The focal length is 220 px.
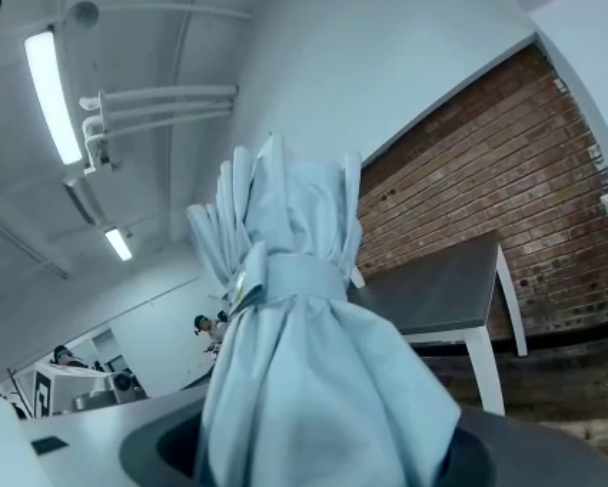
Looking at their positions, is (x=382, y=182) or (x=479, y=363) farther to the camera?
(x=382, y=182)

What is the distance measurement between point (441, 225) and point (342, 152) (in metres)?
0.742

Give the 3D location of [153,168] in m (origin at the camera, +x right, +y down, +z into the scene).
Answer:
(-1.981, -1.066, 2.538)

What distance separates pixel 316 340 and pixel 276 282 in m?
0.032

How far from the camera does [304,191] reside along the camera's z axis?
0.387ft

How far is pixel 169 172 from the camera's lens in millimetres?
2750

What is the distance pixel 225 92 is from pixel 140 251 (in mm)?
3981

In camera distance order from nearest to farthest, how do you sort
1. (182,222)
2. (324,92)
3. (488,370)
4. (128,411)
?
(128,411) → (488,370) → (324,92) → (182,222)

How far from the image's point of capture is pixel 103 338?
128.22 inches

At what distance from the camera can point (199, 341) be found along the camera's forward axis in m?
4.128

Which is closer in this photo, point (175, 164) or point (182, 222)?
point (175, 164)

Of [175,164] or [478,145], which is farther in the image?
[175,164]

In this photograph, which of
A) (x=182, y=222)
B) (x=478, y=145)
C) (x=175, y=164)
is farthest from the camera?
(x=182, y=222)

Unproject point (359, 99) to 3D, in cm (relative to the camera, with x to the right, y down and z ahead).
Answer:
(31.4, -83.1, 114.0)

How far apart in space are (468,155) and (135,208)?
3911 millimetres

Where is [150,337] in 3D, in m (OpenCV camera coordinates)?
(-3.226, 1.855, 3.659)

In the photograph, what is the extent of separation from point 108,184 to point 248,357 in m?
3.033

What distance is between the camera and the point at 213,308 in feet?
15.106

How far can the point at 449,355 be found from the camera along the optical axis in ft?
4.090

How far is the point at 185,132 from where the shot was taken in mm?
2337

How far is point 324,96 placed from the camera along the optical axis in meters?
1.298

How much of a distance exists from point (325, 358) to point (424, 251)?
140.7 centimetres

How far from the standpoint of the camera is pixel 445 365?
119.4 centimetres
